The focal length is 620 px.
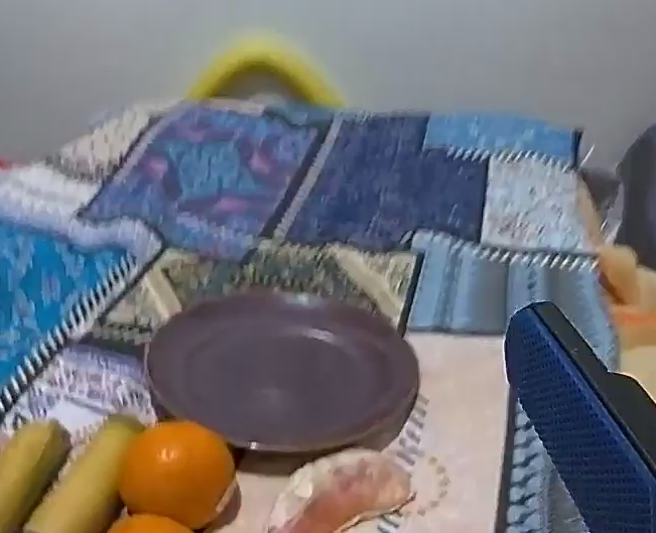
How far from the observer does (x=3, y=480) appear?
0.318 meters

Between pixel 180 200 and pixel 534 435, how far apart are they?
425 mm

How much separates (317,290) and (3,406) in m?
0.283

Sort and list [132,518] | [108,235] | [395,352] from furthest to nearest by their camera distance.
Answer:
[108,235] > [395,352] > [132,518]

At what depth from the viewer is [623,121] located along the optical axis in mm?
1502

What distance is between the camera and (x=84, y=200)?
2.084ft

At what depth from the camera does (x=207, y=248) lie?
60.1cm

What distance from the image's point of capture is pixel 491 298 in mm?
542

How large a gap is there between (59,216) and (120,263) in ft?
0.413

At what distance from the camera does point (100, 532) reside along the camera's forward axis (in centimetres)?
31.3

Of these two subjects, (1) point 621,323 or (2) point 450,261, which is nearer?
(1) point 621,323

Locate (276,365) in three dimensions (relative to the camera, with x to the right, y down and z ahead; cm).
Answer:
(-3.7, 7.4, 46.0)

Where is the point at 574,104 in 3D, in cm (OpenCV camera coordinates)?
(64.8, -38.7, 148.4)

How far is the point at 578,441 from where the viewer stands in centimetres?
9.6

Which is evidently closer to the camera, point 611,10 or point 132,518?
point 132,518

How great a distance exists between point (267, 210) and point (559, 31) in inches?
42.77

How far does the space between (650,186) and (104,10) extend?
4.728 ft

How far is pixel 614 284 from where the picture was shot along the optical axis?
570 mm

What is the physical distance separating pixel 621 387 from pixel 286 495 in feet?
0.904

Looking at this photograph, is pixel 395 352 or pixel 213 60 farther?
pixel 213 60

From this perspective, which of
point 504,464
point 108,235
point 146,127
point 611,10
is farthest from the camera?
point 611,10

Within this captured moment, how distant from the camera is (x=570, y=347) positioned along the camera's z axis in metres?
0.106

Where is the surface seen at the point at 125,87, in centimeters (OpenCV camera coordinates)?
(-52.4, -45.8, 150.6)
